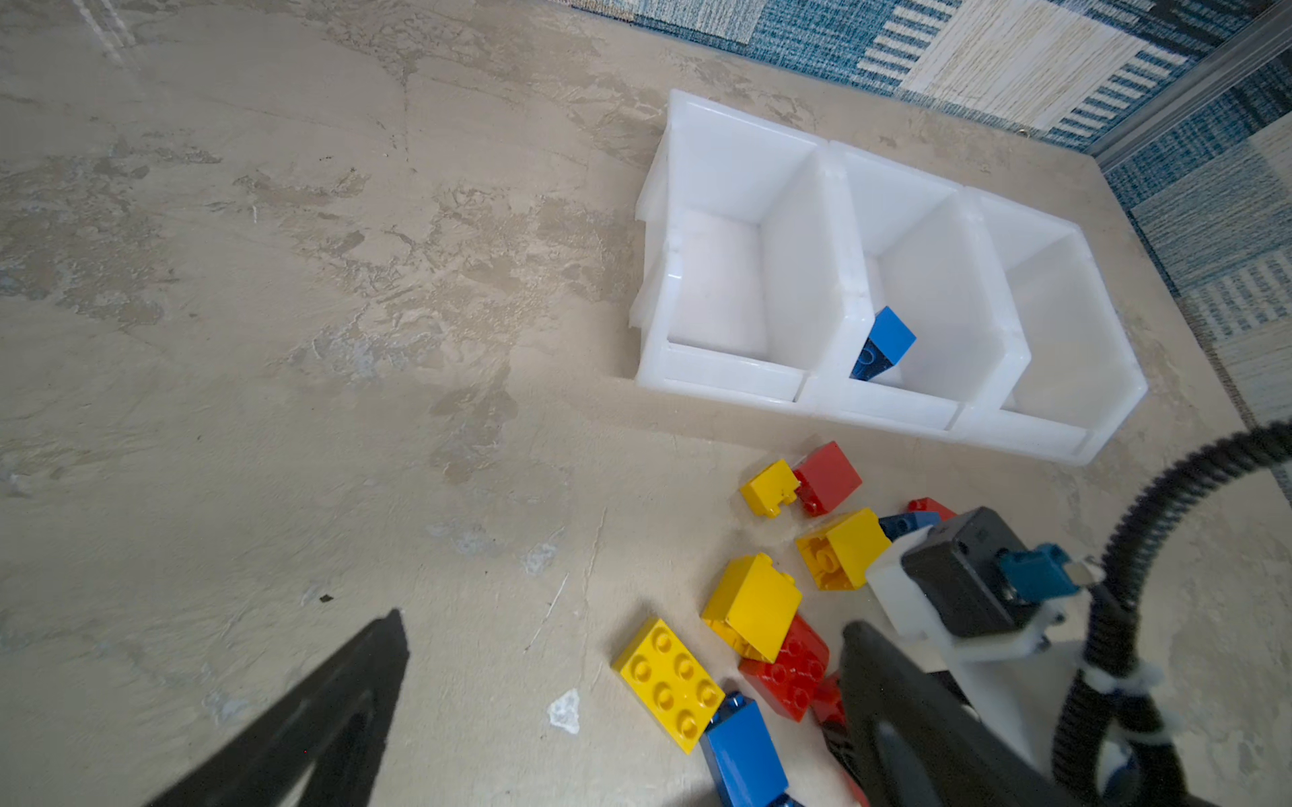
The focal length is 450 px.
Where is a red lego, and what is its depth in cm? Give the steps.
Location: (828, 475)
Opposite edges: (799, 497), (849, 462)
Size in the image = √((849 − 799)² + (497 − 462)²) = 61 px
Actual size ≈ 4.3 cm
Distance = focal length × actual size / size in the image = 450 × 4.3 / 61 = 31.7 cm
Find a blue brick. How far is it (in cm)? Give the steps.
Location: (737, 746)
Opposite edges: (709, 766), (772, 743)
Size in the image = √((772 − 709)² + (766 − 743)²) = 67 px
Actual size ≈ 3.5 cm
Distance = focal length × actual size / size in the image = 450 × 3.5 / 67 = 23.5 cm
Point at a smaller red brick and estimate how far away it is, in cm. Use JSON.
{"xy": [922, 506], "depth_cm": 31.4}
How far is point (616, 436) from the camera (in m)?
0.285
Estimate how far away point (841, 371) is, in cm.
28.0
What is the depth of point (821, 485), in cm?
29.3
